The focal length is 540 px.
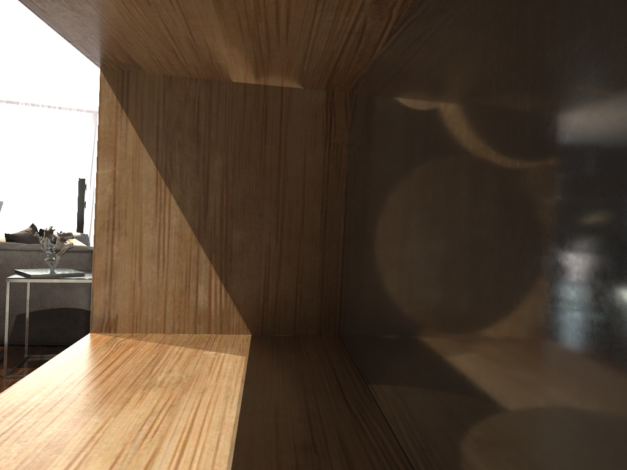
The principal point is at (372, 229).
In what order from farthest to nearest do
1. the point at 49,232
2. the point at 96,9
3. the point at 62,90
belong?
the point at 62,90, the point at 49,232, the point at 96,9

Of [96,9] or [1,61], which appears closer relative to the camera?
[96,9]

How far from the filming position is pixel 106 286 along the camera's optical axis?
1.91ft

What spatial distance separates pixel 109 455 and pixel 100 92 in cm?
41

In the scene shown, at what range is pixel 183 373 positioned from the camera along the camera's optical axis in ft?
1.50

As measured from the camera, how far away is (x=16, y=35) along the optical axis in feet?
16.3

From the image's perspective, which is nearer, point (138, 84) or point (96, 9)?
point (96, 9)

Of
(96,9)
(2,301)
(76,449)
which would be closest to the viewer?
(76,449)

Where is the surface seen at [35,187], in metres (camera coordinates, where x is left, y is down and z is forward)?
(5.31, -0.66, 8.48)

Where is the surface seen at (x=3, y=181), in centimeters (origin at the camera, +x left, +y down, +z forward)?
(568, -74, 830)

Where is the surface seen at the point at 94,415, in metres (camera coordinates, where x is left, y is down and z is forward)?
(0.18, 0.12, 0.36)

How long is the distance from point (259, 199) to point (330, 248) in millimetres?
99

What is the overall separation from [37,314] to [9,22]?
8.87 feet

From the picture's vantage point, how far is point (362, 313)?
488 mm

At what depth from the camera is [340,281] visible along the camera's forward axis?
2.07ft

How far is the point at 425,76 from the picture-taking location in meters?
0.32

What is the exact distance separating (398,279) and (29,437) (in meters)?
0.24

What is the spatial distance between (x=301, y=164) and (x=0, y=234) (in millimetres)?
9560

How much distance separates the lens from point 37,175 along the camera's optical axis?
8.50m

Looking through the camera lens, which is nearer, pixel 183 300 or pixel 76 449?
pixel 76 449

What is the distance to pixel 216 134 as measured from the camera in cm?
60

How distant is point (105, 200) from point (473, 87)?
1.57 feet

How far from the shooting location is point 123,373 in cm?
45
